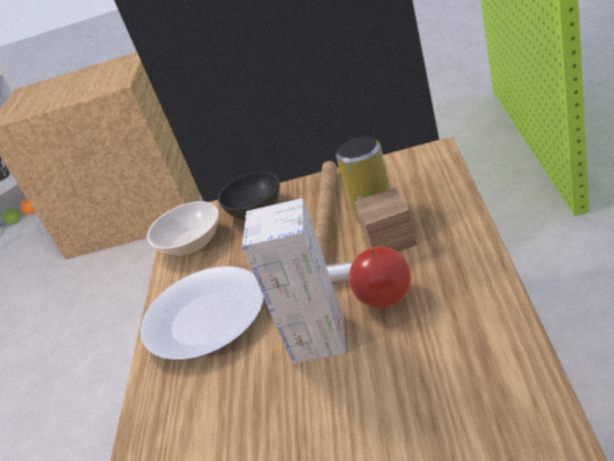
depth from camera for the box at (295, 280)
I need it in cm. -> Approximately 78cm
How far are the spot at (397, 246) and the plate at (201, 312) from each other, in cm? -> Approximately 30cm
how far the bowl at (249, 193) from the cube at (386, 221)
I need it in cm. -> Approximately 33cm
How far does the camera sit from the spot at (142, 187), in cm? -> Approximately 233cm
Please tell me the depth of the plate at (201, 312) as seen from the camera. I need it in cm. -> Approximately 99cm
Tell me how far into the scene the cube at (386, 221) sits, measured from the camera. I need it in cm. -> Approximately 95cm
